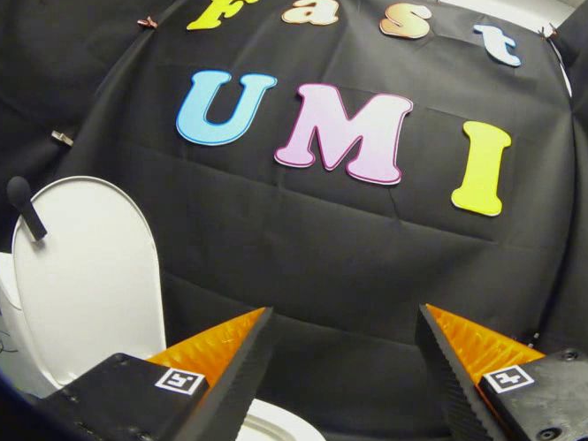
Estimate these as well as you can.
### From the camera, how far is the point at 465,3?
Approx. 84.0 centimetres

### What is the distance between the camera and the point at 415,193?
Approx. 70.9 centimetres

### Give me the range from the camera to the point at 484,306.
Approx. 62.9 centimetres

### Along the viewing direction, how far away is the point at 451,168?
Approx. 70.1 centimetres

### Has the point at 461,154 got more than 40 centimetres of space between it and the camera?
Yes

